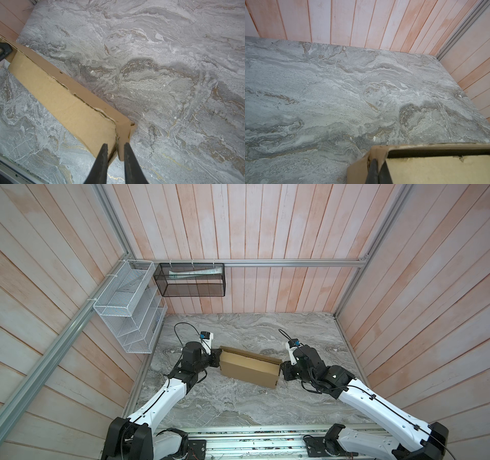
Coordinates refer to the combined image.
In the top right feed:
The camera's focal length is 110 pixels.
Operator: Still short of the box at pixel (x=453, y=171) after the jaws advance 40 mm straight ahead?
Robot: No.
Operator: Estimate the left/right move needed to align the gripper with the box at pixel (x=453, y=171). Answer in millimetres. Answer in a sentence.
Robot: The lateral shift required before the jaws line up with the box at pixel (x=453, y=171) is 88 mm to the right.
